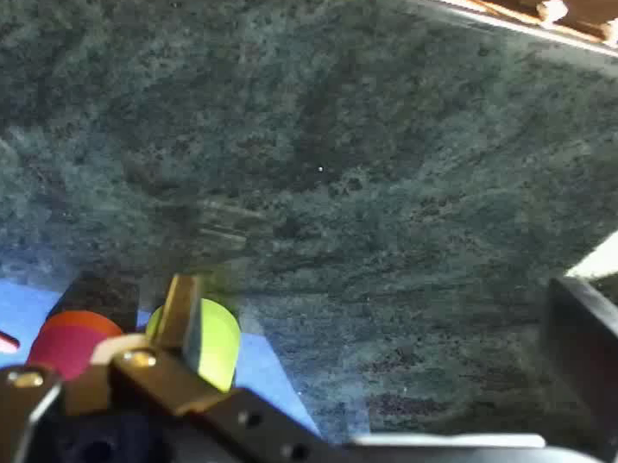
Input: Find the depth of the countertop at <348, 135>. I need it in centimetres. Roughly is fine. Just the number. Don't guess: give "skip" if it isn't shown.
Output: 43
